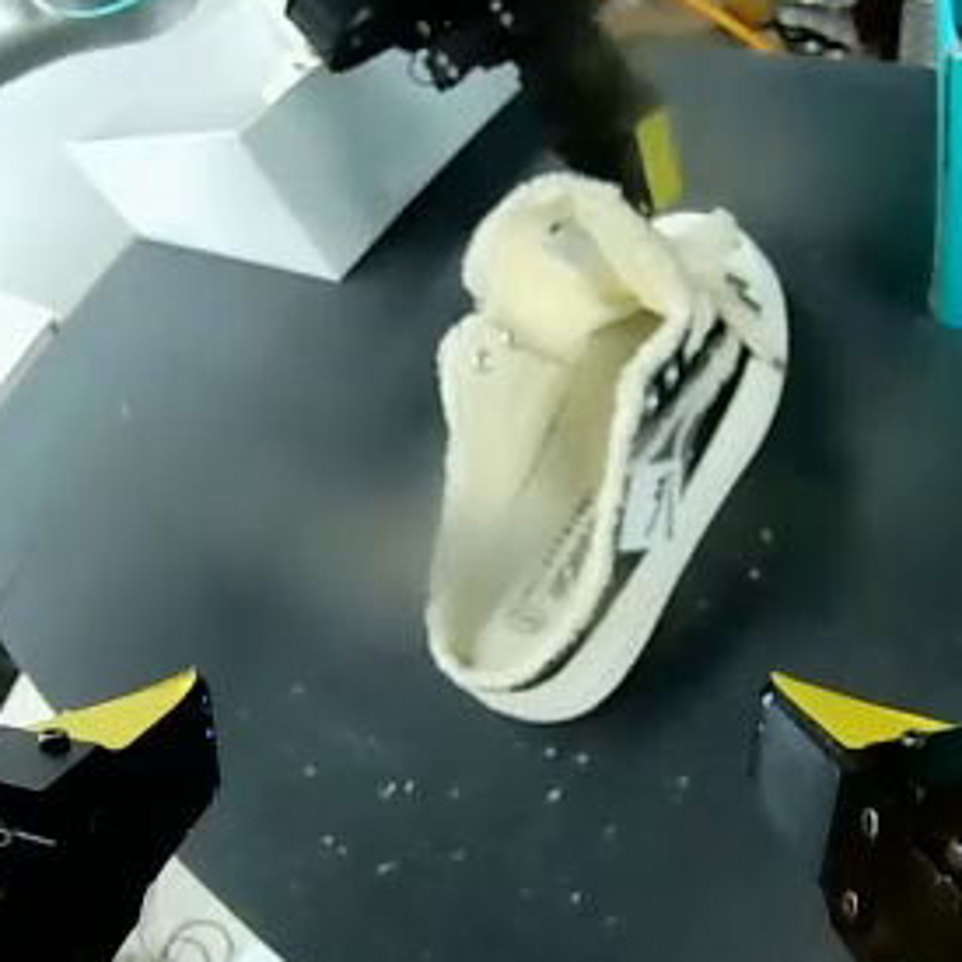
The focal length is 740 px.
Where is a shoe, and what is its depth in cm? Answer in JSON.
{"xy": [589, 425], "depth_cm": 32.0}
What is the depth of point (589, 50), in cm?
25.4
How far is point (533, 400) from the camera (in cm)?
31.2
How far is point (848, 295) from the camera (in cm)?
35.6
